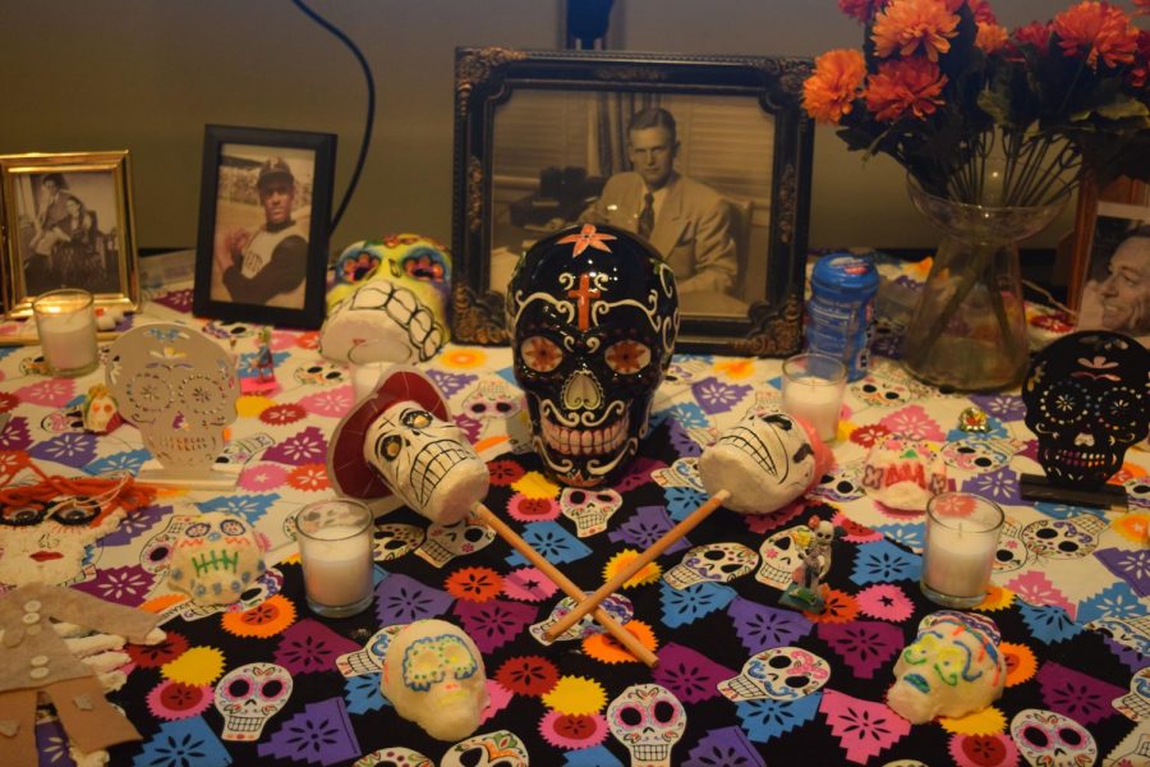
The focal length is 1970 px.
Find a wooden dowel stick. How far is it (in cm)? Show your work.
Location: (564, 584)
Edges: (474, 506), (656, 665)
Size in the image = √((656 − 474)² + (665 − 506)²) = 242 px
Physical size ≈ 16.6 cm
Depth = focal length × physical size ÷ size in the image = 1970 × 16.6 ÷ 242 = 135.1 cm
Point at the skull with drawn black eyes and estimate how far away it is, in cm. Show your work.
Location: (592, 347)
Edges: (584, 485), (597, 226)
Size in the image = √((597 − 584)² + (485 − 226)²) = 259 px
Physical size ≈ 19.1 cm
Depth = focal length × physical size ÷ size in the image = 1970 × 19.1 ÷ 259 = 145.3 cm
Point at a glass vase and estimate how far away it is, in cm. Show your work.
Location: (974, 295)
Edges: (958, 390), (987, 206)
Size in the image = √((987 − 958)² + (390 − 206)²) = 186 px
Physical size ≈ 15.2 cm
Depth = focal length × physical size ÷ size in the image = 1970 × 15.2 ÷ 186 = 161.0 cm
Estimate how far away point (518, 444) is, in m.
1.543
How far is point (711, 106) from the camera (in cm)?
162.6
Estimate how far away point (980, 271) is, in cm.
159.4
